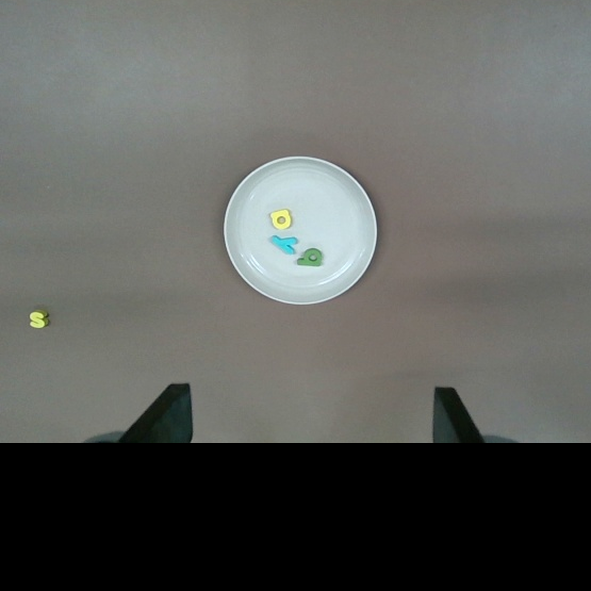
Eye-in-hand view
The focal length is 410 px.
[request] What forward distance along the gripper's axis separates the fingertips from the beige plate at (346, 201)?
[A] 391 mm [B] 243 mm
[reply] A
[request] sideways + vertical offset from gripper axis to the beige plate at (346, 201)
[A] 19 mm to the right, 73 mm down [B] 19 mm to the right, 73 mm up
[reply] B
